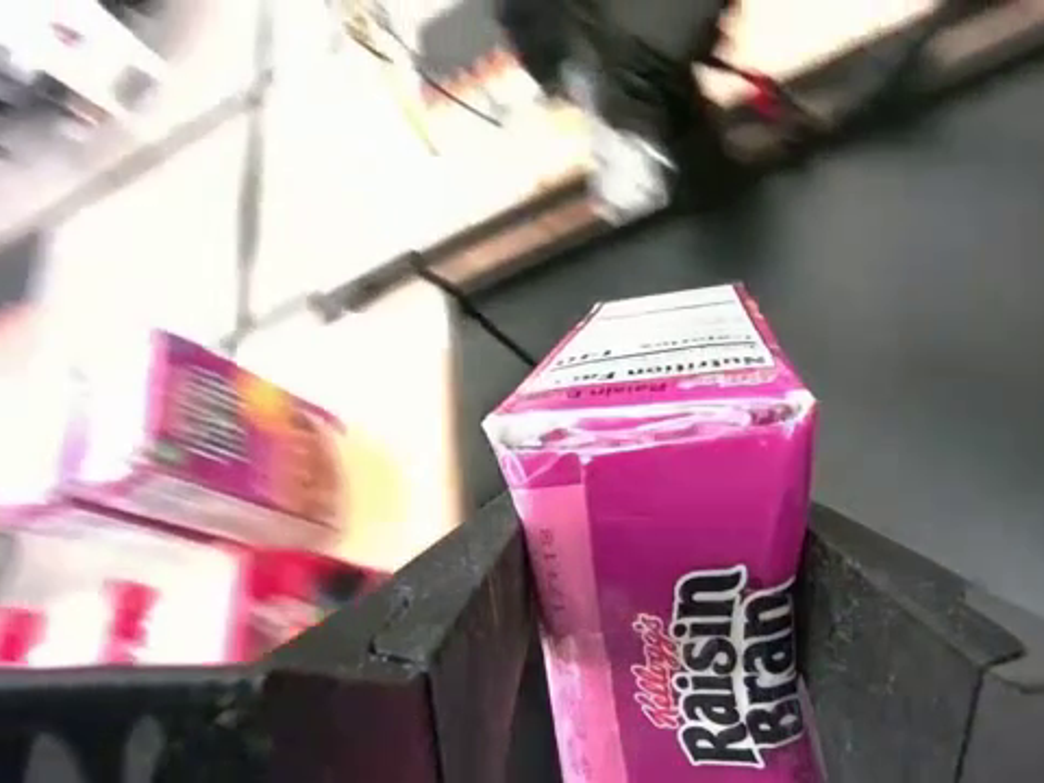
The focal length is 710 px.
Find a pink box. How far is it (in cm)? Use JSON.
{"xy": [675, 542], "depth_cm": 8.6}
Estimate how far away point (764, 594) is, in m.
0.088
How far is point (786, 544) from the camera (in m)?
0.086
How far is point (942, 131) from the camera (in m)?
0.486
